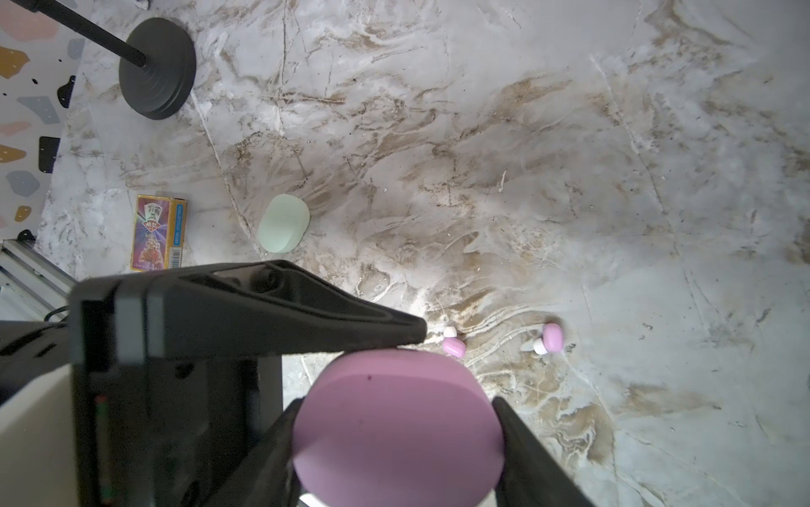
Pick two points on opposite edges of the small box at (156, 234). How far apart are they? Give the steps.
True size ≈ 6.1 cm
Edge pixels: (134, 232), (184, 237)
Apparent size = √((184 − 134)² + (237 − 232)²) = 50 px
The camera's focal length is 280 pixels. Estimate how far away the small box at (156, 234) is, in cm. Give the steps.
Depth = focal length × true size / apparent size = 280 × 6.1 / 50 = 34.2 cm
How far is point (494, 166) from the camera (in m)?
0.26
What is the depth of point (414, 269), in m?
0.28
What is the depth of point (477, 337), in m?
0.26
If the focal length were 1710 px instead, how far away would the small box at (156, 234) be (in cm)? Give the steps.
Depth = focal length × true size / apparent size = 1710 × 6.1 / 50 = 208.6 cm
